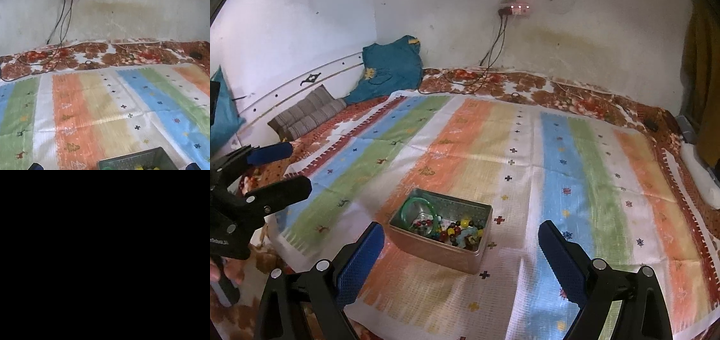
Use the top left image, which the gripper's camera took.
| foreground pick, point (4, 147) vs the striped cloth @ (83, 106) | Point (4, 147). |
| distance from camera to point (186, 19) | 119.9 cm. |
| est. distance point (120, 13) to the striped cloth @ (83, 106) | 79.0 cm. |
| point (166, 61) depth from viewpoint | 103.0 cm. |
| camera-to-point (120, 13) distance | 111.2 cm. |
